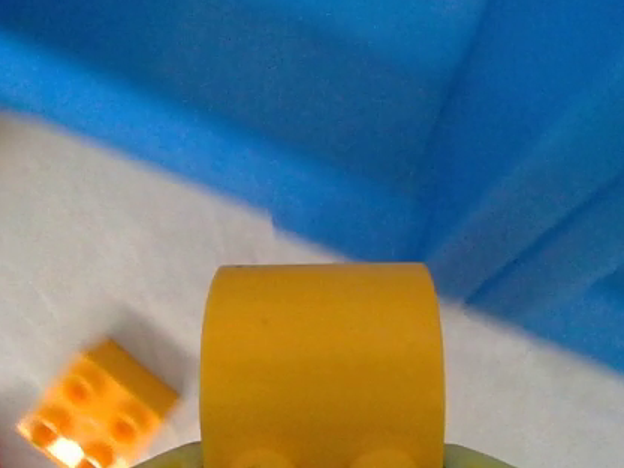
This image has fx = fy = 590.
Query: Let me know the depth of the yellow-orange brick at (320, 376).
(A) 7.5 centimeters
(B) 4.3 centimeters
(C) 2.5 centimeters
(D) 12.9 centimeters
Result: (A)
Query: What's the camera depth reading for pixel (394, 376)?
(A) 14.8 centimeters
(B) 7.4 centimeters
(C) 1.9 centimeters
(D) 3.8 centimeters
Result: (B)
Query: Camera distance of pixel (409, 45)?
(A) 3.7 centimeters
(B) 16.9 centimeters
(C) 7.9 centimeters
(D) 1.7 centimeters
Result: (B)
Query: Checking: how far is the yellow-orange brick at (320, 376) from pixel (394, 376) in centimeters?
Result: 0.9 centimeters
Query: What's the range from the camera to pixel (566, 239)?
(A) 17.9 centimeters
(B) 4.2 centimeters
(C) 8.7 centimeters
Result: (C)
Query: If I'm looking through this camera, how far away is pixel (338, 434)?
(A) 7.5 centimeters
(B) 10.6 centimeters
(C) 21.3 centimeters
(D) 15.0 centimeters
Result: (A)
